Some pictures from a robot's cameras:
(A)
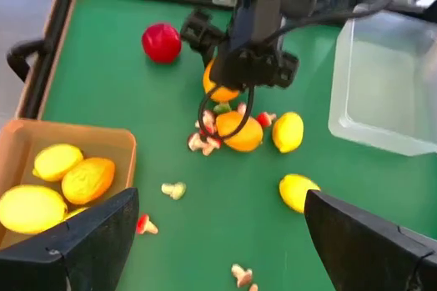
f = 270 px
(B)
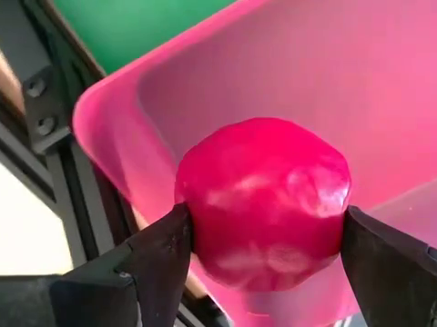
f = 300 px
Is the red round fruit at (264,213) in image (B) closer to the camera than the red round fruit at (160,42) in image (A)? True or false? true
